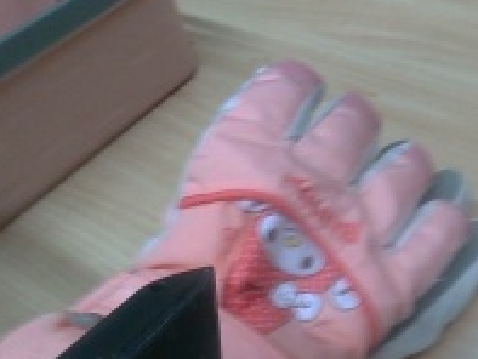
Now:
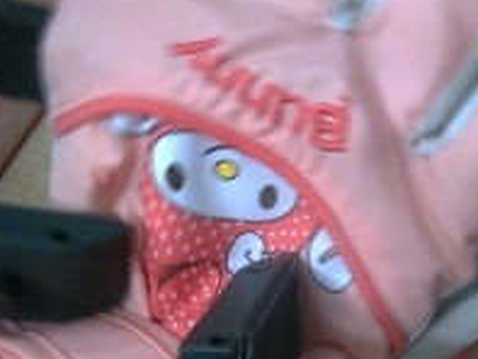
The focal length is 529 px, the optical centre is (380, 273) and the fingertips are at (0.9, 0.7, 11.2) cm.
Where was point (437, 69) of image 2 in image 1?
[392, 217]
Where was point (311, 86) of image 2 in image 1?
[343, 212]
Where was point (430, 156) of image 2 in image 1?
[392, 254]
